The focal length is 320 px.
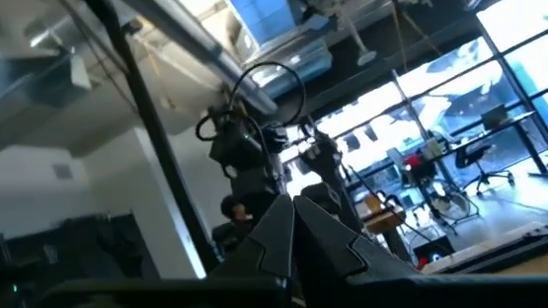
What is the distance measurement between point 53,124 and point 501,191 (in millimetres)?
4945

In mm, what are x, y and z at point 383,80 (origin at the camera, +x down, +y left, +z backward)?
(-1013, -1508, -4469)

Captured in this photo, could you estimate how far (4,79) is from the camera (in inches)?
91.77

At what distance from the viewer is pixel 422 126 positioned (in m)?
4.395

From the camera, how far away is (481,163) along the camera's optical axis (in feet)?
13.965

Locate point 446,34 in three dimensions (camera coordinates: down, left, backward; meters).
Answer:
(-1.608, -2.315, -4.347)

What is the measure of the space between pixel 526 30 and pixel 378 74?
1981 millimetres

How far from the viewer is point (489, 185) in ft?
13.678

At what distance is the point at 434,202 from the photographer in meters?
3.971

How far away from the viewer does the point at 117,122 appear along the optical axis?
10.853 ft

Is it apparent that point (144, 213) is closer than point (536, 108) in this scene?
Yes

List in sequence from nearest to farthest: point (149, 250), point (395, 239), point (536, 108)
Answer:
point (395, 239)
point (149, 250)
point (536, 108)

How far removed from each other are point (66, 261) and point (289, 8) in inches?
126.27

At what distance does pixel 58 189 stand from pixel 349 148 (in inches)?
137.59

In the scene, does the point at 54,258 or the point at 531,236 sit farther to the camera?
the point at 54,258

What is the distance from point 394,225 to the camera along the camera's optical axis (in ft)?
5.524

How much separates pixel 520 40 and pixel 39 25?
5.365m

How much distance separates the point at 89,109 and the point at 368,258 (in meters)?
3.408

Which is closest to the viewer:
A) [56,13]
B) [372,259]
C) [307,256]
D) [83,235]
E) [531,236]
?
[372,259]

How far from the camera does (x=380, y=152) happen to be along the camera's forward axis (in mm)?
4501

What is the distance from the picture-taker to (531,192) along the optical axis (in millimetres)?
3457

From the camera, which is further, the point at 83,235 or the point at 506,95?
the point at 506,95

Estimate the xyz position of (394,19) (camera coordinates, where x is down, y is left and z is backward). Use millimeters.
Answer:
(-1866, -1667, -4490)
